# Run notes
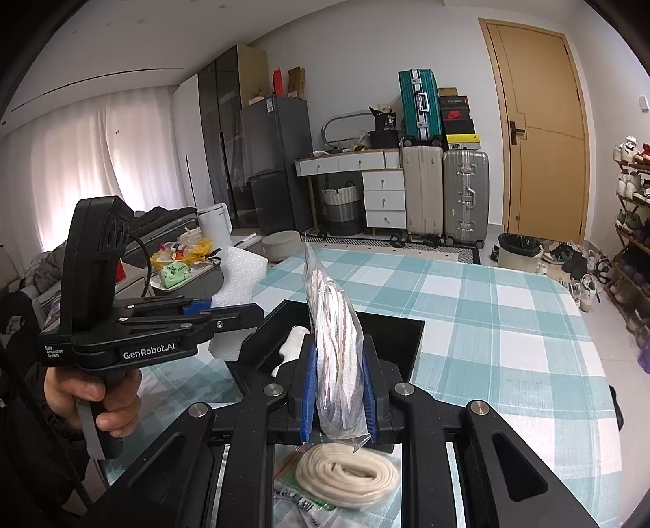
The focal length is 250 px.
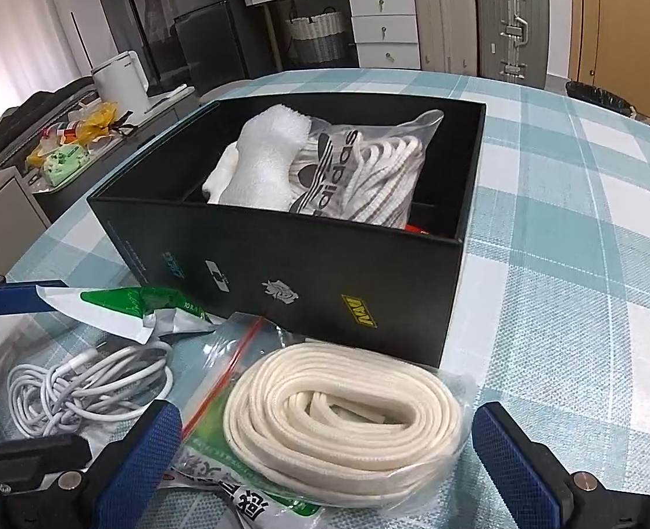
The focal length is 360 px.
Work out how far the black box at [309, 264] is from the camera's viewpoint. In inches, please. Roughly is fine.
The depth is 5 inches.
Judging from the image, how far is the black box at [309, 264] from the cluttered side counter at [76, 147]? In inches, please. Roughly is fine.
approx 36 inches
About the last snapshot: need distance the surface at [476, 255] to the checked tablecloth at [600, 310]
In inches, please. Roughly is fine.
approx 3 inches
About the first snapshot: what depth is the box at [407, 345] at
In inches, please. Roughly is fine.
10 inches, roughly.
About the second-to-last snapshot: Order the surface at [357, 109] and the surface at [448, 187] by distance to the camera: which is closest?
The surface at [448, 187] is nearer.
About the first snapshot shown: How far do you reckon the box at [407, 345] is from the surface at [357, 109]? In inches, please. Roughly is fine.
94 inches
